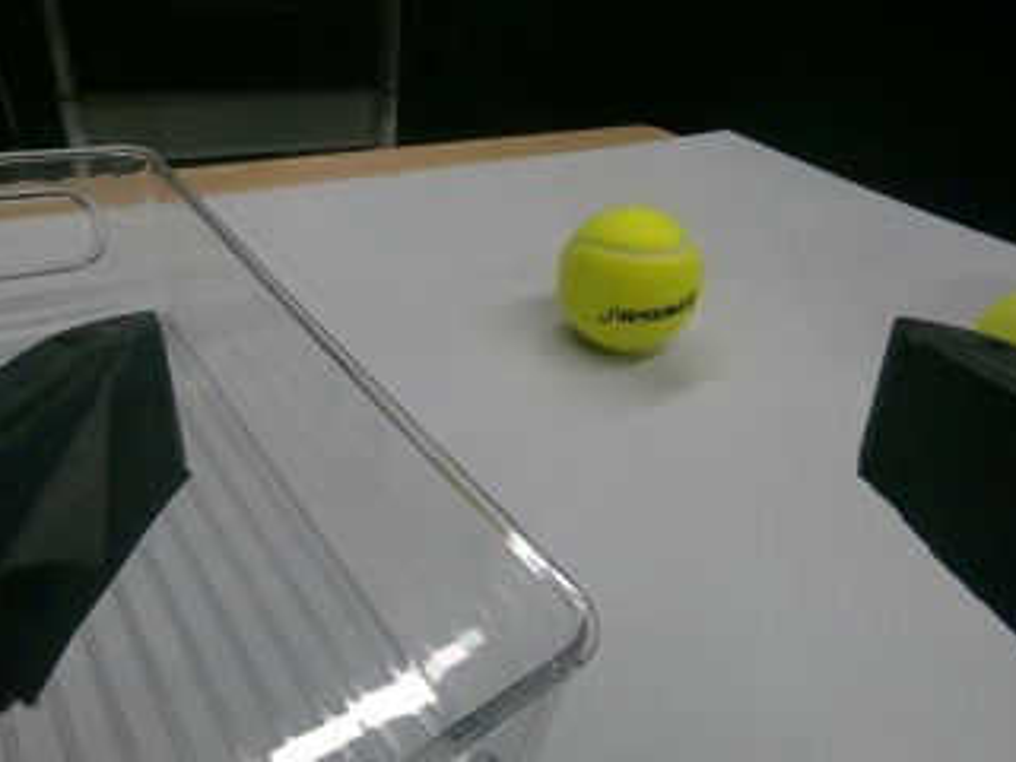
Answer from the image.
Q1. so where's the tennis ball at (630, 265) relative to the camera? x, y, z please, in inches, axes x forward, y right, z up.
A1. (11.4, 2.4, 1.9)

